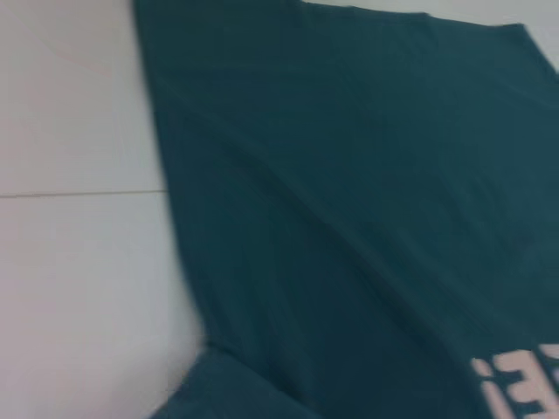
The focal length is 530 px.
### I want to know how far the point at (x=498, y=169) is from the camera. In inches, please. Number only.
19.8

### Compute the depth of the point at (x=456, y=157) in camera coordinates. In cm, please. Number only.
50.1

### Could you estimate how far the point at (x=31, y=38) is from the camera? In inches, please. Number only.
17.8

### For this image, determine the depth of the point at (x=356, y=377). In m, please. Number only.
0.313

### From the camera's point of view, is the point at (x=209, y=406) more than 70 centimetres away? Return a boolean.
False

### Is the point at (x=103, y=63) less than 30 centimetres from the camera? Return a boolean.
False

